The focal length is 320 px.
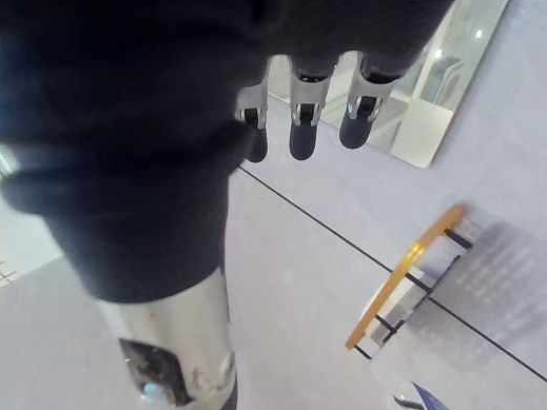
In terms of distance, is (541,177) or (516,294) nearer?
(541,177)

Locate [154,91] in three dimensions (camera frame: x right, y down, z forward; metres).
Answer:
(-0.016, -0.015, 0.044)

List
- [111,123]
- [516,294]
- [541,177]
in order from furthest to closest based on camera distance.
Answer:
[516,294] → [541,177] → [111,123]

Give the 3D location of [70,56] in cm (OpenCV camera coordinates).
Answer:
(-2.5, -1.8, 3.8)

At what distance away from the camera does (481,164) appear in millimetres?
383

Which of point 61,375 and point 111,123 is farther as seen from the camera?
point 61,375

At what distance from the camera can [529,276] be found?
39.5cm

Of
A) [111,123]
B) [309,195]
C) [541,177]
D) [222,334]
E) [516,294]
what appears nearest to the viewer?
[111,123]

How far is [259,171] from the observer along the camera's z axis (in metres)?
0.678

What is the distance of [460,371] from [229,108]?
0.650m

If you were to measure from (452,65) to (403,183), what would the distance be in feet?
0.508

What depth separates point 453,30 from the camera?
345 mm

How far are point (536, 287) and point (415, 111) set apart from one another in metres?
0.257

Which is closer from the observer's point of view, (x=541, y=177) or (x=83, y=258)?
(x=83, y=258)

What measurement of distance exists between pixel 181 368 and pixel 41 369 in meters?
0.817

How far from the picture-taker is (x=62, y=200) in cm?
4.5

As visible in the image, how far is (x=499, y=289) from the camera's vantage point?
16.86 inches

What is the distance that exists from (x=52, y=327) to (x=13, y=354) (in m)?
0.092

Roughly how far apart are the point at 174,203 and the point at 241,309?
0.788m

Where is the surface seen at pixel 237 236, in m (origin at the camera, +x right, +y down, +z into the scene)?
(-0.089, 0.077, 0.780)

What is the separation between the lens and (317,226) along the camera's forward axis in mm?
613

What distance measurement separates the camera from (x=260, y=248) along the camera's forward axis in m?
0.755

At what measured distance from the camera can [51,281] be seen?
767mm
